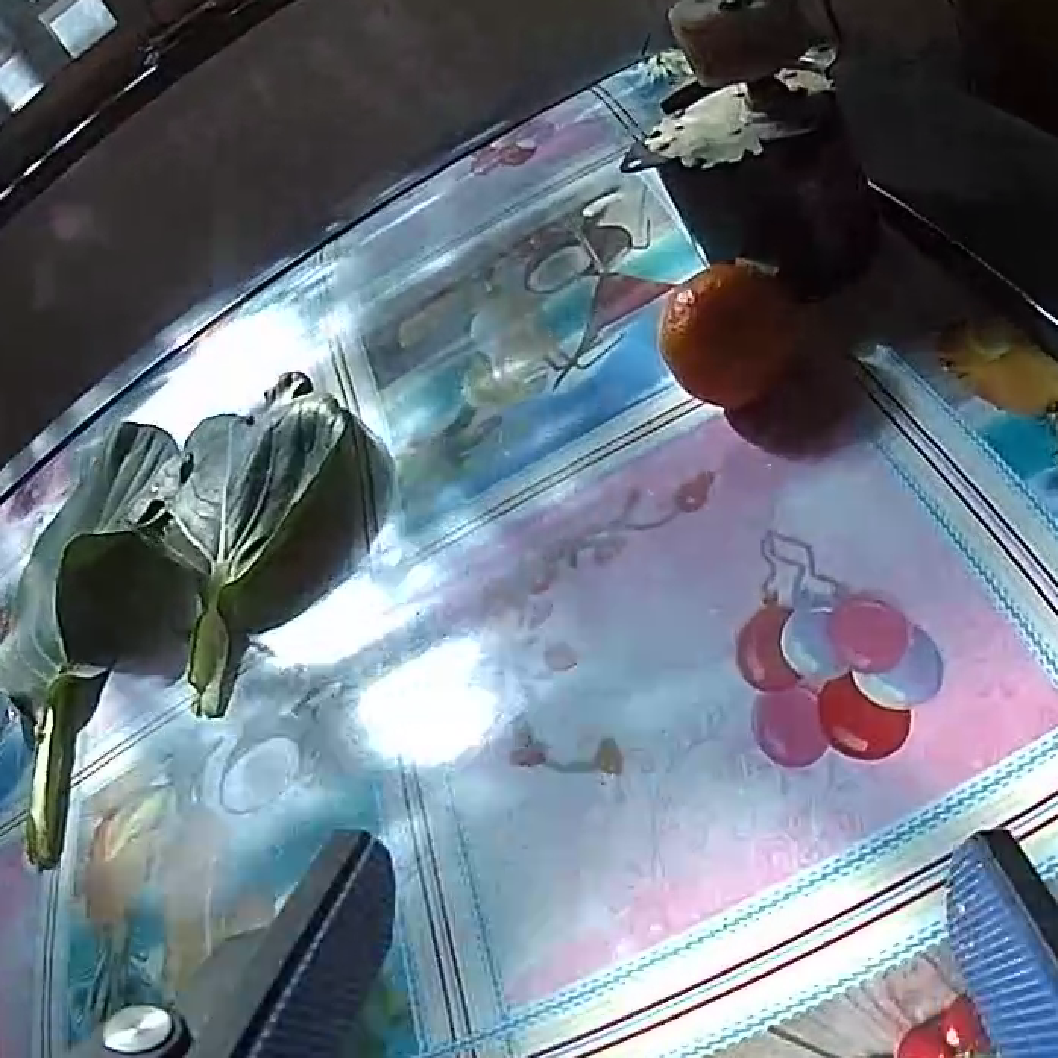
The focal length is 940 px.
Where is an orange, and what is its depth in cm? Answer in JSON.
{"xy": [729, 330], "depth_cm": 22.8}
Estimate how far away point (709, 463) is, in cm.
23.9
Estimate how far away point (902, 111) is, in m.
0.292
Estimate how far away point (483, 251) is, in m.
0.338
